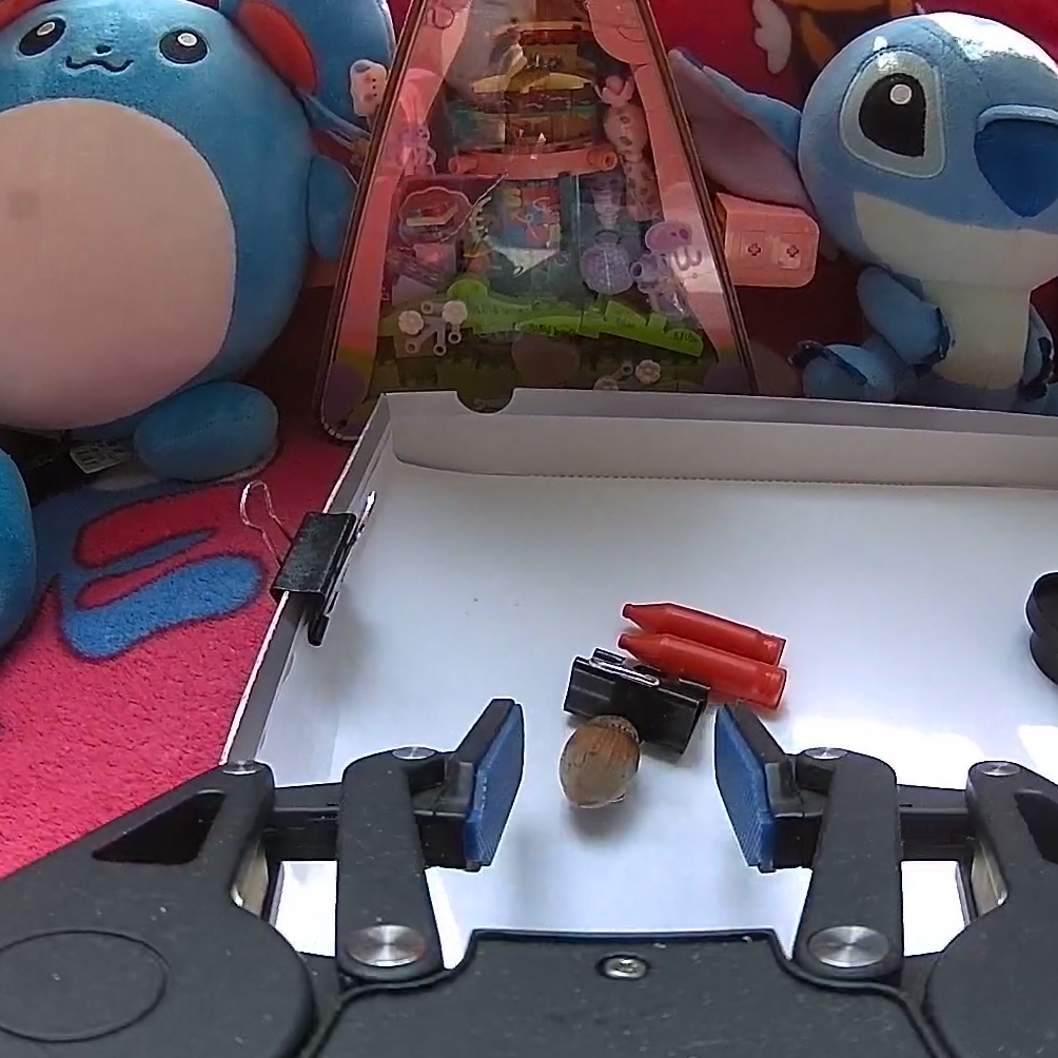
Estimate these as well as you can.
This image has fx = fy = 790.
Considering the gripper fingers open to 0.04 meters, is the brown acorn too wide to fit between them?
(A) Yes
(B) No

(B) No

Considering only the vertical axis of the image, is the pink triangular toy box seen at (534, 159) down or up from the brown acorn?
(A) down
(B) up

(B) up

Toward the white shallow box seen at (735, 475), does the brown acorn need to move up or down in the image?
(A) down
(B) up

(B) up

